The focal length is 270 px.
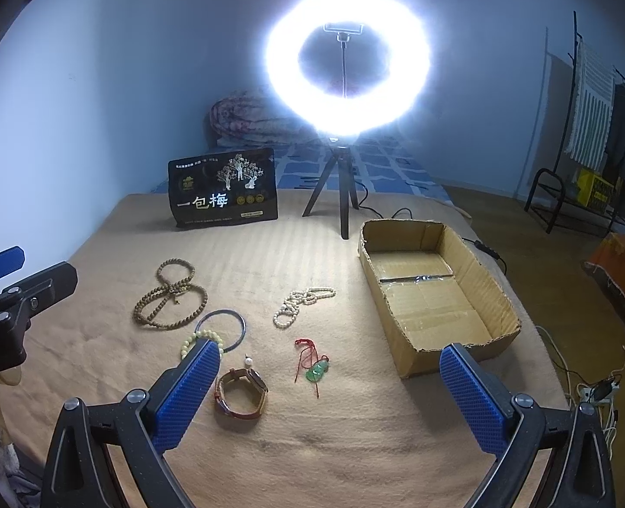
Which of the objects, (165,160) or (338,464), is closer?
(338,464)

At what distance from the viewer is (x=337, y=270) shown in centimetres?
43.9

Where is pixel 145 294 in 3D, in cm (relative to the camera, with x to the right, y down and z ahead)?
(-28.2, 6.4, 38.2)

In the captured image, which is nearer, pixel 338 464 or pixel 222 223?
pixel 338 464

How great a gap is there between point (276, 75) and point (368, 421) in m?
0.55

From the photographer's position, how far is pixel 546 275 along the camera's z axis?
918mm

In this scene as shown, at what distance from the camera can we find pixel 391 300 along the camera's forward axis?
14.66 inches

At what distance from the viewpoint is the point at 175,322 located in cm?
34.0

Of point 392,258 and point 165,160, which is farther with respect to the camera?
point 165,160

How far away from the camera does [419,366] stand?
25.2cm

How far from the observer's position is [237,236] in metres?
0.52

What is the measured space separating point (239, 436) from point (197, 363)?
20.0 cm

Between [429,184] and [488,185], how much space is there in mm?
1353

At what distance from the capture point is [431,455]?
0.641 feet

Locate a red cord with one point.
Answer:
(306, 341)

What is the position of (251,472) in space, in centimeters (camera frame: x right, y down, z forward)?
(-6.3, 21.1, 19.0)

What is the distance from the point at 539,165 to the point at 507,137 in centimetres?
43.0

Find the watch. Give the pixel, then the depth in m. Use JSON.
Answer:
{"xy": [240, 393], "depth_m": 0.262}

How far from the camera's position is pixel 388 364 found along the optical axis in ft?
0.96

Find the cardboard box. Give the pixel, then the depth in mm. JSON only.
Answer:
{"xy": [437, 296], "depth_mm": 379}
